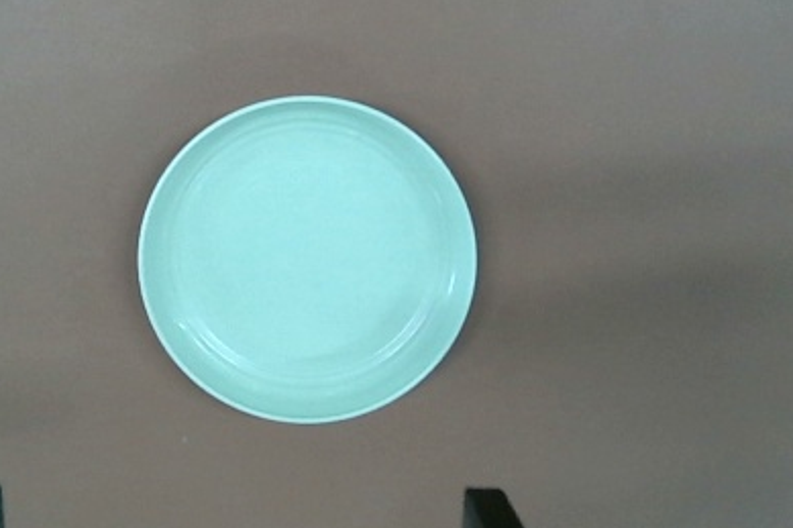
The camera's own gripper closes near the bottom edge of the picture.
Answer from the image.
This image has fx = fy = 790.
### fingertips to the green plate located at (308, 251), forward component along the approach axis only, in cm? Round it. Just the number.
32

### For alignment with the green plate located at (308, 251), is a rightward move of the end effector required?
Yep.

